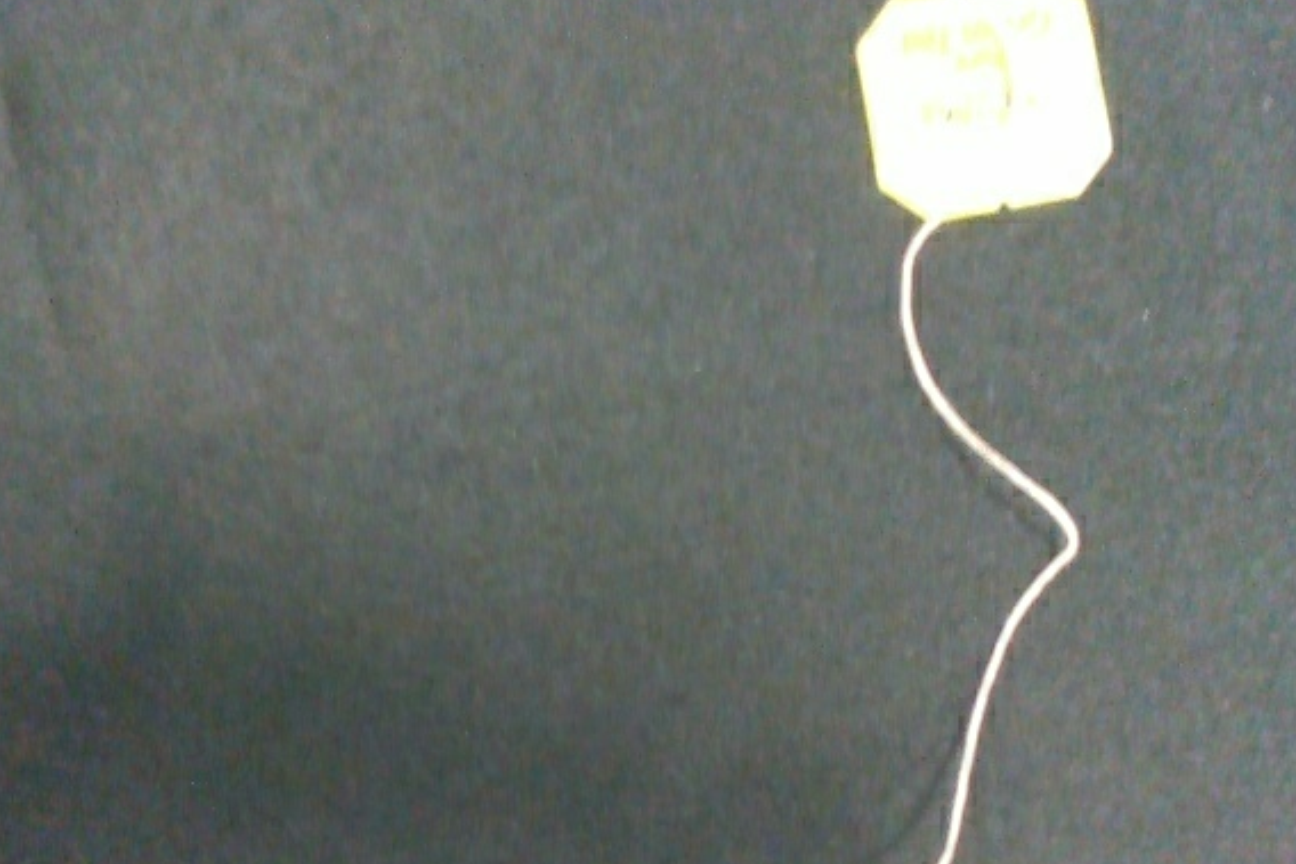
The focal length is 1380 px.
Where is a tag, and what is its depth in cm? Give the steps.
Location: (977, 71)
Endpoints: (868, 117), (1099, 76)
Span in the image = √((1099 − 868)² + (117 − 76)²) = 235 px
Real span ≈ 2.9 cm
Distance = focal length × real span / span in the image = 1380 × 2.9 / 235 = 17.0 cm
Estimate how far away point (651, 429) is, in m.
0.173
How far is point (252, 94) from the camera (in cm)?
17.4
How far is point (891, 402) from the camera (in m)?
0.173
